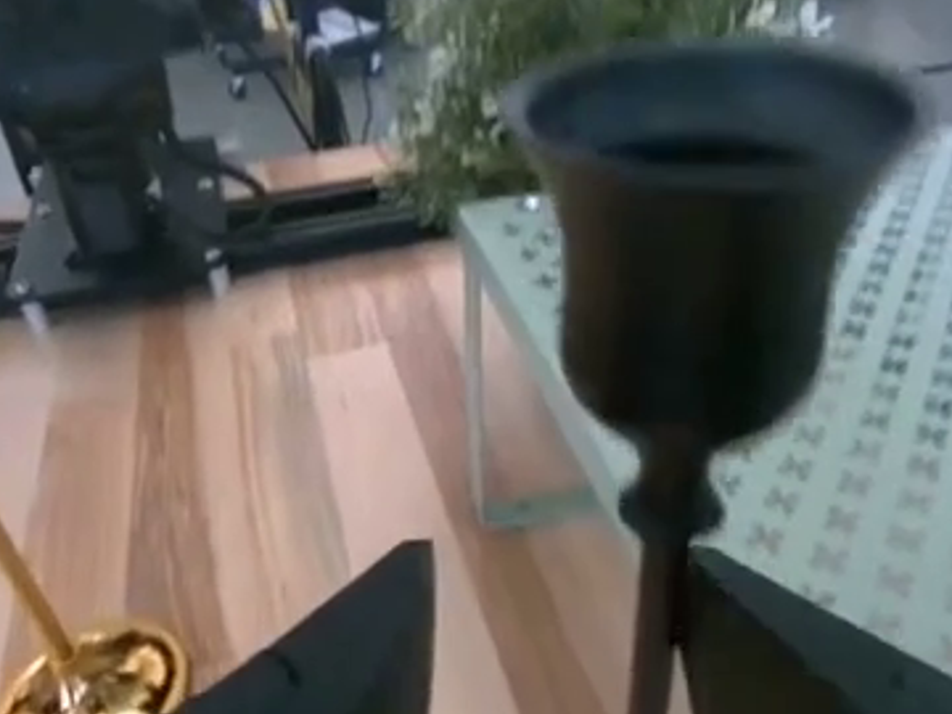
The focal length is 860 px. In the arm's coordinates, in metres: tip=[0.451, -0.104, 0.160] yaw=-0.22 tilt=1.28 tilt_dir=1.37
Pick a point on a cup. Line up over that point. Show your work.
Cup: at (712, 204)
Where the gripper would land: (559, 578)
Error right in the image ≈ 0.011 m
Error up in the image ≈ -0.009 m (as if seen from straight overhead; perspective puts the point's pixel above the landing spot)
Image right, in the arm's axes = (cos(yaw), sin(yaw)) = (cos(-0.22), sin(-0.22)) = (0.976, -0.218)
Image up, in the arm's axes = (-sin(yaw), cos(yaw)) = (0.218, 0.976)
Move = error right × image right + error up × image up = 0.011 × (0.976, -0.218) + (-0.009) × (0.218, 0.976) = (0.009, -0.011) m
Goal = tip + move = (0.451, -0.104) + (0.009, -0.011) = (0.460, -0.115) m
Length of the move = √(0.009² + (-0.011)²) = 0.014 m
Lined up already (within 0.02 m)? 0.014 < 0.02, so yes
